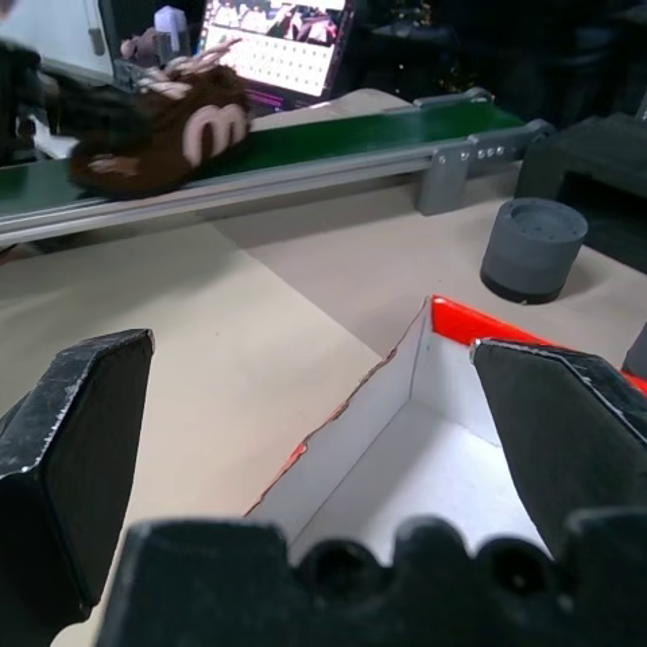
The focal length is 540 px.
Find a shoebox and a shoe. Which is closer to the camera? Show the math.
Shoebox: pixel (409, 448), depth ≈ 30.4 cm
Shoe: pixel (193, 101), depth ≈ 39.5 cm
Comparison: 30.4 < 39.5
Answer: shoebox
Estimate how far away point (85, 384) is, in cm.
7.0
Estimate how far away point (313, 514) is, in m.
0.273
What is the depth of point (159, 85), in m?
0.391
